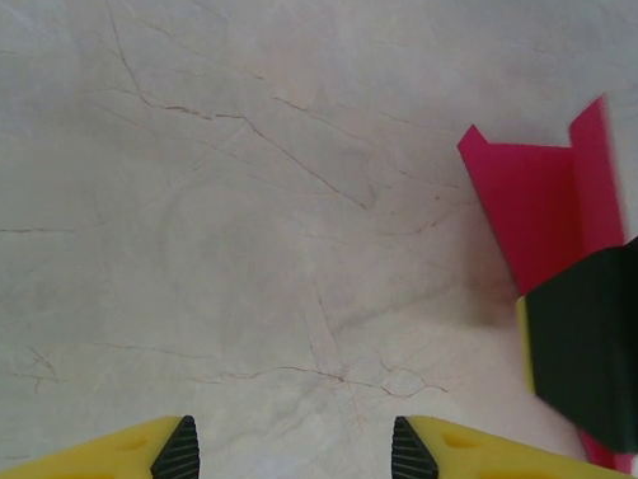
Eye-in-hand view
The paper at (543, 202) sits 251 millimetres from the camera.
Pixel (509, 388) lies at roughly 227 millimetres from the camera.
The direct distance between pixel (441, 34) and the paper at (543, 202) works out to 94 millimetres.
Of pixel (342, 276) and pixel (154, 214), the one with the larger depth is pixel (342, 276).
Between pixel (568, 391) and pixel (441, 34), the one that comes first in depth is pixel (568, 391).
